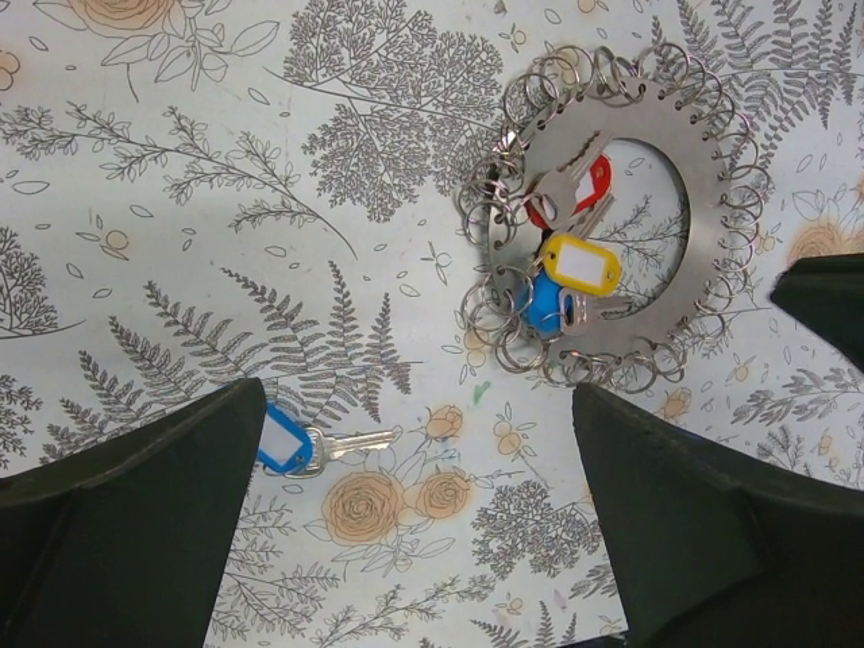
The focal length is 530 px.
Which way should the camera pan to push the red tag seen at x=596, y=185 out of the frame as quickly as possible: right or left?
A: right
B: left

B

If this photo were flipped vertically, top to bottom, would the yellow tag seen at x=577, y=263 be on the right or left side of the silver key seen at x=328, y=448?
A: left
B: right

B

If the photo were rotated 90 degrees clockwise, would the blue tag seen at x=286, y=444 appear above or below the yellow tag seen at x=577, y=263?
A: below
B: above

B

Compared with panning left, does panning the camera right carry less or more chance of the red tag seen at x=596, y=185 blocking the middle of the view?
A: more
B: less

A

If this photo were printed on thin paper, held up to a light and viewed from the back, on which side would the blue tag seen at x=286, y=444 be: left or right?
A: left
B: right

B

